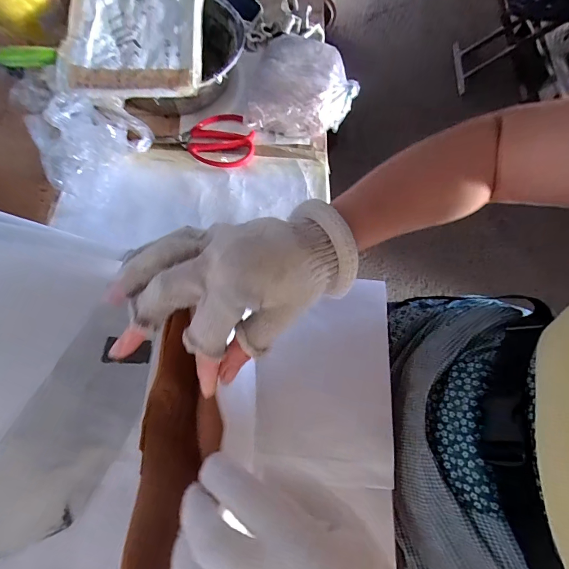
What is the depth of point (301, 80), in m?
0.497
